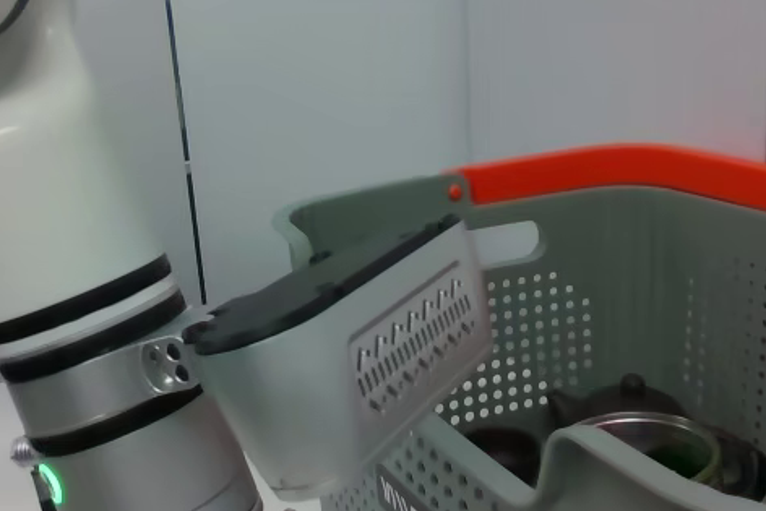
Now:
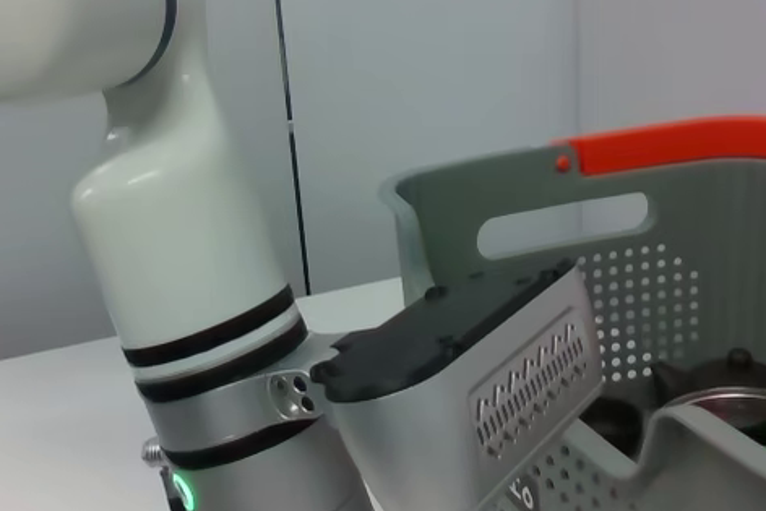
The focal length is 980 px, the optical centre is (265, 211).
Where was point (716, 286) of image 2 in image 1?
[608, 314]
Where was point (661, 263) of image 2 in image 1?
[553, 291]
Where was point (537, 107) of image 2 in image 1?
[431, 143]
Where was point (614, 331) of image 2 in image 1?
[509, 360]
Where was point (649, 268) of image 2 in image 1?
[542, 296]
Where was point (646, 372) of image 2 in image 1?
[543, 401]
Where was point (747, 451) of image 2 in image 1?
[648, 472]
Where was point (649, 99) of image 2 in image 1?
[538, 133]
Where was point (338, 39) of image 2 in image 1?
[233, 75]
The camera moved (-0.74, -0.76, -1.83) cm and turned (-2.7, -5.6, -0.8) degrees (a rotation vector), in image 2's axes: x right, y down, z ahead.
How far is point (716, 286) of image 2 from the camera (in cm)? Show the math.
Same point in image 1: (608, 314)
Lens distortion: small
With the camera's turn undone = (608, 314) rotated by (2.7, 5.6, 0.8) degrees = (717, 276)
Disparity in y = 276 - 286 = -10 px
Pixels from centre = 276 - 211 = 65 px
Depth = (focal length * move down - pixels from centre * move ahead) / disparity = (980 * (-0.76) - 65 * (-1.83)) / (-10) = (-744.8 - (-118.95)) / (-10) = -625.85 / (-10) = 62.6 cm
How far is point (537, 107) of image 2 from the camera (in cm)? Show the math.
Same point in image 1: (431, 143)
Lens distortion: small
With the camera's turn undone = (431, 143) rotated by (2.7, 5.6, 0.8) degrees = (534, 97)
Disparity in y = 97 - 107 = -10 px
Pixels from centre = 97 - 211 = -114 px
Depth = (focal length * move down - pixels from centre * move ahead) / disparity = (980 * (-0.76) - (-114) * (-1.83)) / (-10) = (-744.8 - 208.62) / (-10) = -953.42 / (-10) = 95.3 cm
